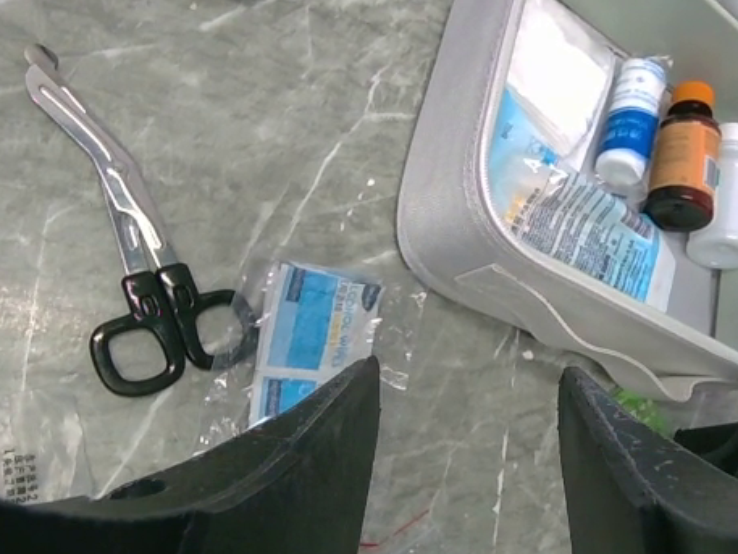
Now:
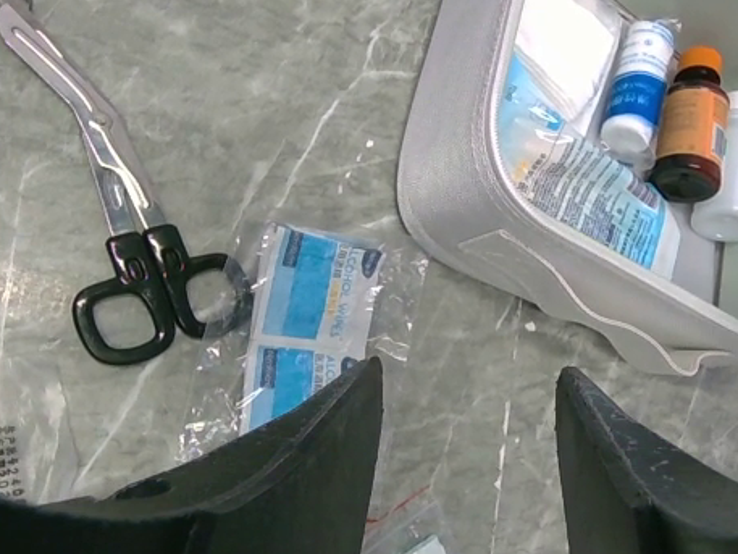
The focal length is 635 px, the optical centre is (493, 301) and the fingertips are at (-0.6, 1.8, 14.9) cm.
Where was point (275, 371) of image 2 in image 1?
[279, 401]
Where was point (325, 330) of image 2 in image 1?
[327, 361]
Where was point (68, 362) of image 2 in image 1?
[85, 394]
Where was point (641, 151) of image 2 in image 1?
[635, 183]
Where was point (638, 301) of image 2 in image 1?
[629, 330]
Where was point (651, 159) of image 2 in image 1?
[644, 191]
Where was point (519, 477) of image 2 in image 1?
[517, 502]
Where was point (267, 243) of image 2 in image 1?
[271, 279]
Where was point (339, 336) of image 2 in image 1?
[341, 367]
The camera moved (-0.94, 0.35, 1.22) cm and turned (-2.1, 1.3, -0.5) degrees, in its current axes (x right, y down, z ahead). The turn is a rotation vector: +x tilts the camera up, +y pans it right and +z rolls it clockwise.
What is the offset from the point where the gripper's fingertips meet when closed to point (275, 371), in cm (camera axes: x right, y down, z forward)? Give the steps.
In image 1: (279, 401)
Lens distortion: small, but the parallax is too slight for a reliable depth
Depth ≈ 25.5 cm
Right of the camera = (x - centre x) × depth / focal length = (275 - 493) × 25.5 / 635 = -8.8 cm
Down from the camera = (y - centre y) × depth / focal length = (371 - 301) × 25.5 / 635 = 2.8 cm
Offset = (right, down, depth) - fingertips = (-8.8, 2.8, 25.5) - (-0.6, 1.8, 14.9) = (-8.2, 1.0, 10.6) cm
Between the fingers? no
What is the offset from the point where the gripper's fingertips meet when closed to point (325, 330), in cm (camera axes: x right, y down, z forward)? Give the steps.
In image 1: (327, 361)
Lens distortion: small, but the parallax is too slight for a reliable depth
Depth ≈ 26.7 cm
Right of the camera = (x - centre x) × depth / focal length = (325 - 493) × 26.7 / 635 = -7.1 cm
Down from the camera = (y - centre y) × depth / focal length = (330 - 301) × 26.7 / 635 = 1.2 cm
Offset = (right, down, depth) - fingertips = (-7.1, 1.2, 26.7) - (-0.6, 1.8, 14.9) = (-6.5, -0.6, 11.8) cm
Between the fingers? no
